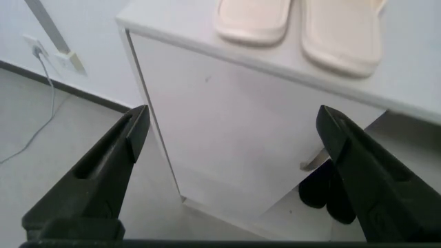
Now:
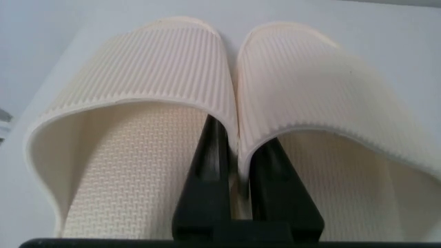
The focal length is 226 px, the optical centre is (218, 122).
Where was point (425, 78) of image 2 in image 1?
out of view
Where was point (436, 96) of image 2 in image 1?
out of view
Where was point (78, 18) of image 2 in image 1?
out of view
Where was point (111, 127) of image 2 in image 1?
out of view
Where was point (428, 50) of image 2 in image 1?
out of view
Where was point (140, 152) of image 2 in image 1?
out of view
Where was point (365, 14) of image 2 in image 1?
out of view
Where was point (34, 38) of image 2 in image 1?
out of view
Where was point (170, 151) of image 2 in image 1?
out of view
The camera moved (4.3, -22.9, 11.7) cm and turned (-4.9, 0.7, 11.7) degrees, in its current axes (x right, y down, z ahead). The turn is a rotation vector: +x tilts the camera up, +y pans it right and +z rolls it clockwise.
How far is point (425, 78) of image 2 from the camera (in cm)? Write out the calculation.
Match in image 1: out of view, so can't triangulate
Depth by eye ≈ 18.2 cm
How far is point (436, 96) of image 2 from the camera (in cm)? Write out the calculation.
Match in image 1: out of view, so can't triangulate
Depth by eye ≈ 17.3 cm
